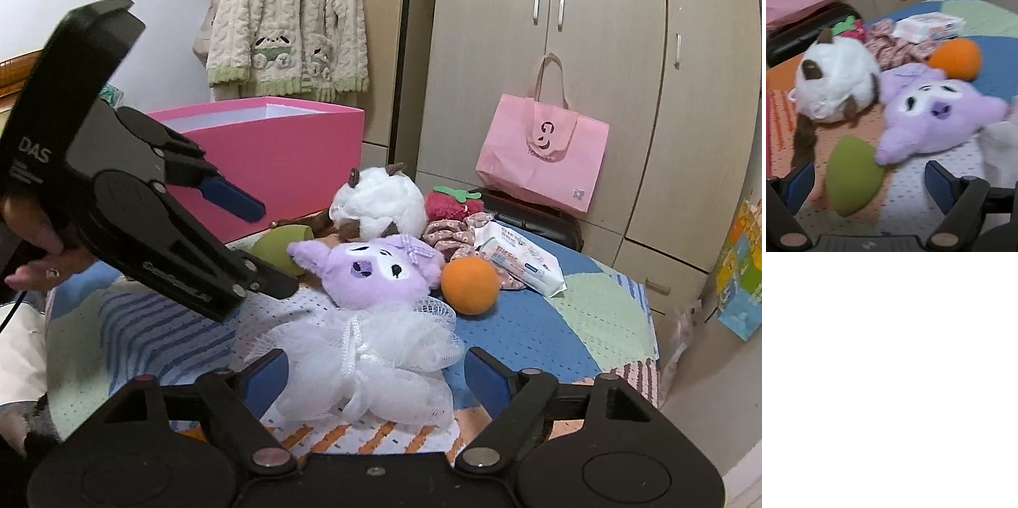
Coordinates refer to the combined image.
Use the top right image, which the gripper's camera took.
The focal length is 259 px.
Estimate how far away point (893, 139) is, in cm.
16.1
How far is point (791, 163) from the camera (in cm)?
21.5
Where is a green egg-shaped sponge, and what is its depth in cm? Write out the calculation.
Location: (854, 176)
Endpoints: (827, 161), (876, 194)
Apparent size = sqrt((876 - 827)**2 + (194 - 161)**2) = 59 px
True size ~ 3.9 cm
Depth = focal length * true size / apparent size = 259 * 3.9 / 59 = 17.1 cm
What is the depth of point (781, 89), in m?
0.315
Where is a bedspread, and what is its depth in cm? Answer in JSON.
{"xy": [910, 198], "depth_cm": 16.6}
